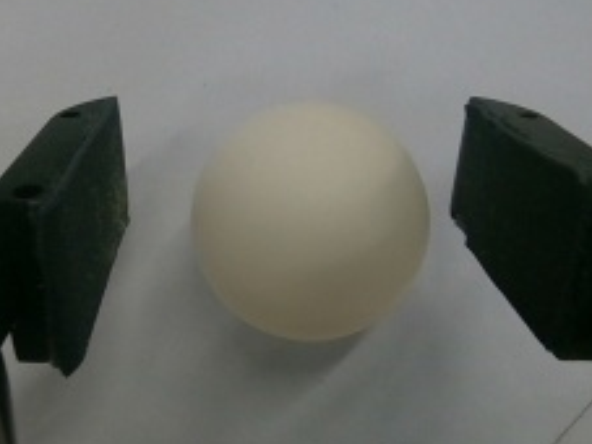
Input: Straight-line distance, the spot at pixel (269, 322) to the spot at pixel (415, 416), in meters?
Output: About 0.043 m
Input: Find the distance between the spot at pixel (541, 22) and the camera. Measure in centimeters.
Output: About 14.1 cm
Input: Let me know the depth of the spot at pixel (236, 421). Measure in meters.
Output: About 0.106 m
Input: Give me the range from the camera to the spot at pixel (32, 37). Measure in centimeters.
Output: About 11.3 cm
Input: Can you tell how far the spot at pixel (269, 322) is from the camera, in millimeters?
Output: About 89 mm
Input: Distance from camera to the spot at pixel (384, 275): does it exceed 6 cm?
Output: Yes
